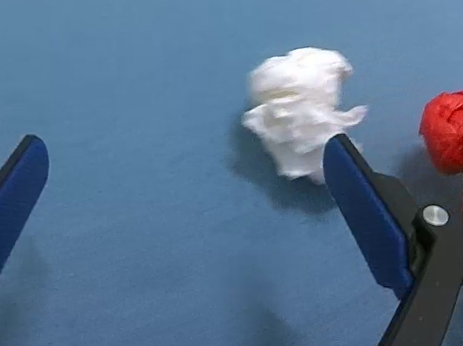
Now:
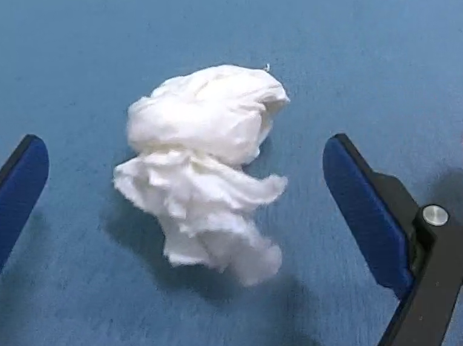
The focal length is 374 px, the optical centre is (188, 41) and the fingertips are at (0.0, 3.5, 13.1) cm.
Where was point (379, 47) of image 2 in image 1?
[387, 58]
